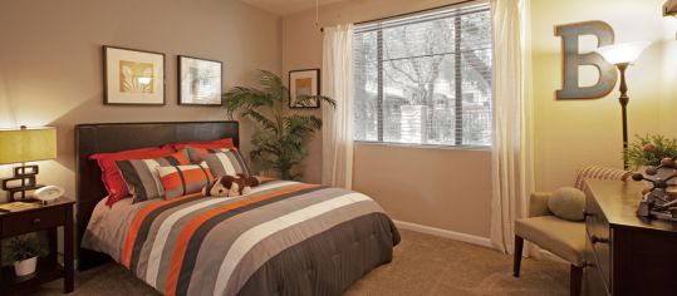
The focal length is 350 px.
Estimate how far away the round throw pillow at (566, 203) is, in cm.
249.0
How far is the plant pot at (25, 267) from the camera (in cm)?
236.9
